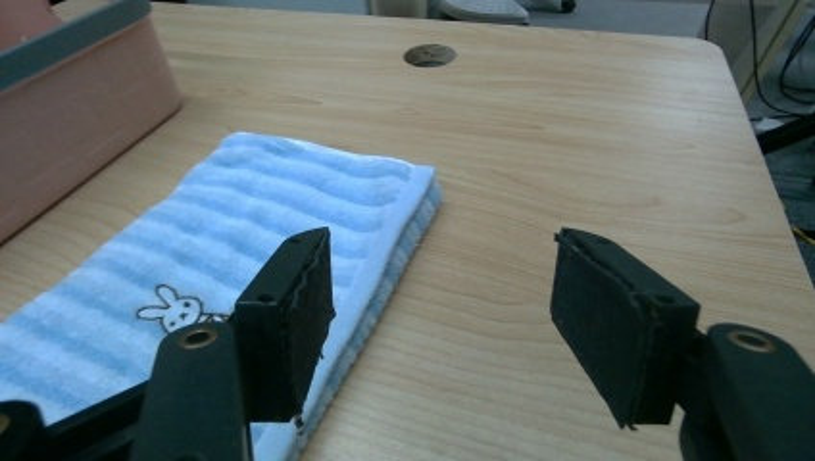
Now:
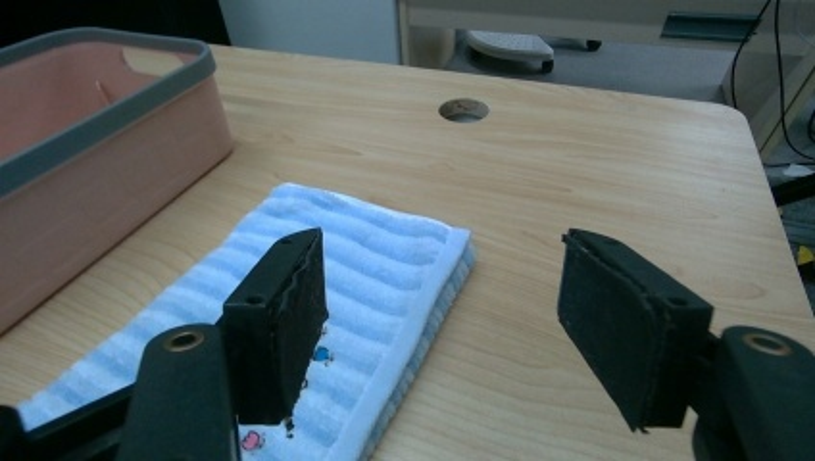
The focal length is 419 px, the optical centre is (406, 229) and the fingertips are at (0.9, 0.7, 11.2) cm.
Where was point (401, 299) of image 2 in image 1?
[361, 241]
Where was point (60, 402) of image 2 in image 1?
out of view
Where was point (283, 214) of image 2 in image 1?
[233, 163]
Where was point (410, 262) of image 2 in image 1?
[371, 203]
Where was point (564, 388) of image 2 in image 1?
[538, 324]
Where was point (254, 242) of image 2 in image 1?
[201, 193]
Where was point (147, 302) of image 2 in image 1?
[80, 261]
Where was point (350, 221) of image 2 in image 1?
[306, 166]
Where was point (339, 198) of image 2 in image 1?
[294, 144]
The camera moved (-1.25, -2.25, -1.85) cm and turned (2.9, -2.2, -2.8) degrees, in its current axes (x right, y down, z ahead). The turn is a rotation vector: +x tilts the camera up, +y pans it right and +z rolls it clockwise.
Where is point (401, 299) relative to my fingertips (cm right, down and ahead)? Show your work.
Match in image 1: (361, 241)
Lens distortion: small
Corrected for the turn = (361, 241) rotated by (-2.9, 2.2, 2.8) degrees = (376, 260)
Disparity in y = 260 - 299 = -39 px
Pixels from centre = 260 - 229 = 31 px
Depth = (focal length · move down - pixels from centre · move ahead) / disparity = (419 · (-2.25) - 31 · (-1.85)) / (-39) = (-942.75 - (-57.35)) / (-39) = -885.4 / (-39) = 22.7 cm
Right of the camera = (x - centre x) · depth / focal length = (401 - 406) · 22.7 / 419 = -0.3 cm
Down from the camera = (y - centre y) · depth / focal length = (299 - 229) · 22.7 / 419 = 3.8 cm
Offset = (right, down, depth) - fingertips = (-0.3, 3.8, 22.7) - (0.9, 0.7, 11.2) = (-1.2, 3.1, 11.5) cm
Between the fingers? no
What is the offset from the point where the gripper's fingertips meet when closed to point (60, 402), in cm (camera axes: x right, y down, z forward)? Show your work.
Match in image 1: out of view, so can't triangulate
Depth by eye ≈ 19.3 cm
Right of the camera ≈ -16.1 cm
Down from the camera ≈ 8.0 cm
Offset = (right, down, depth) - fingertips = (-16.1, 8.0, 19.3) - (0.9, 0.7, 11.2) = (-17.0, 7.3, 8.1) cm
Between the fingers? no
